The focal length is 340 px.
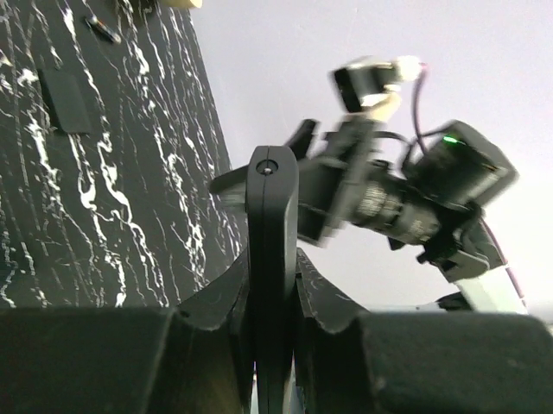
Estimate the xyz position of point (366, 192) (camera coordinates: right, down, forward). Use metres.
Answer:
(0.074, -0.014, 0.279)

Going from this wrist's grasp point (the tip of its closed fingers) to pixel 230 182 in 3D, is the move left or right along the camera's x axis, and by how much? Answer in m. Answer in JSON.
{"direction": "left", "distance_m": 0.042}

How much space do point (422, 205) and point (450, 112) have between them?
0.504 meters

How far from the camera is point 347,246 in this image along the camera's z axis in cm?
79.5

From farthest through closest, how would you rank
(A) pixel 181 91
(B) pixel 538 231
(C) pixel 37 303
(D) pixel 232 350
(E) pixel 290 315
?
(B) pixel 538 231 > (A) pixel 181 91 > (C) pixel 37 303 > (E) pixel 290 315 > (D) pixel 232 350

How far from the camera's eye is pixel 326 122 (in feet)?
2.456

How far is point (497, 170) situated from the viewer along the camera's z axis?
0.260 m

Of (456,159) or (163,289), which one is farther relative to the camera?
(163,289)

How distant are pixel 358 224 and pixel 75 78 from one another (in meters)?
0.307

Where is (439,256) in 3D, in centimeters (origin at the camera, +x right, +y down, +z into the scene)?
(15.3, 4.4, 31.8)

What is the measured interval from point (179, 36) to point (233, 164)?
274mm

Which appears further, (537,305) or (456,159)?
(537,305)

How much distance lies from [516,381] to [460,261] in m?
0.324

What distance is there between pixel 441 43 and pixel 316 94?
0.886 ft

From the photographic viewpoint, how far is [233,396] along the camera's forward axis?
0.249 feet

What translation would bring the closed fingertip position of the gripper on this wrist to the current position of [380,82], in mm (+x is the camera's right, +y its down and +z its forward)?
(86, -124, 125)

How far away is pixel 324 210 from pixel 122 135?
0.263m

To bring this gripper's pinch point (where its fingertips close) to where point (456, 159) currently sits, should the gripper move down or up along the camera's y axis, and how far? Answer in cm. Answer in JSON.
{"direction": "up", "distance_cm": 5.9}

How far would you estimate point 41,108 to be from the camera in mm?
281

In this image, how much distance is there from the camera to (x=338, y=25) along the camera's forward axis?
709 millimetres

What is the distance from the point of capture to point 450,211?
0.310 m

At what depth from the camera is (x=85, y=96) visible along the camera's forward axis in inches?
13.24

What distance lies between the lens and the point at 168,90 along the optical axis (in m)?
0.514

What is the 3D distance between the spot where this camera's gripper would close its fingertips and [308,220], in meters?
0.103

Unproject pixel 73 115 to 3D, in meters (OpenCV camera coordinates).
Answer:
(-0.192, -0.090, 0.315)

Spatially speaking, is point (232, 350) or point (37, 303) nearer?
point (232, 350)

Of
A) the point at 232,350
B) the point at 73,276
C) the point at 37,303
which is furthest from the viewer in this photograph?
the point at 73,276
